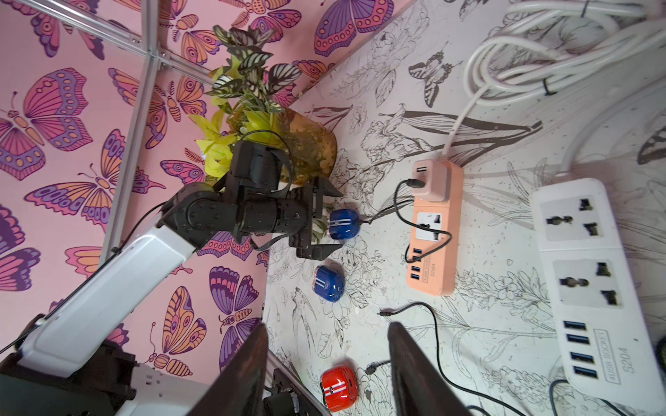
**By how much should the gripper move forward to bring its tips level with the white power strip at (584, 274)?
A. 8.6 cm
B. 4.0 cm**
A

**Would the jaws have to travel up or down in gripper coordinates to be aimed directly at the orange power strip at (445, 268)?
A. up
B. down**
B

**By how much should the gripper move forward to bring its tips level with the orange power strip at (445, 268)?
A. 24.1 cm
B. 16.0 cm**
B

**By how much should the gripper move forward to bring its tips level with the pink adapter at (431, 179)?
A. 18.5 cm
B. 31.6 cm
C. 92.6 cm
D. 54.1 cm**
A

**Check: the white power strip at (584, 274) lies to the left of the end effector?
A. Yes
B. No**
B

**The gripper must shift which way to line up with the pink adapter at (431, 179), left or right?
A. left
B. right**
B

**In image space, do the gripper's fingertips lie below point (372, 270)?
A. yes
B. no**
A

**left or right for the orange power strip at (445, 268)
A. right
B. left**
A

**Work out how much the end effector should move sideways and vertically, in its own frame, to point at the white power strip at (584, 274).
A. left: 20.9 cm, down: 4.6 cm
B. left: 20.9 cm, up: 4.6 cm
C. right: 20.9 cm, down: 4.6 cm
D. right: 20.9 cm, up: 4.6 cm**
C

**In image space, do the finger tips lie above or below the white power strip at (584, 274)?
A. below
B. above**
A

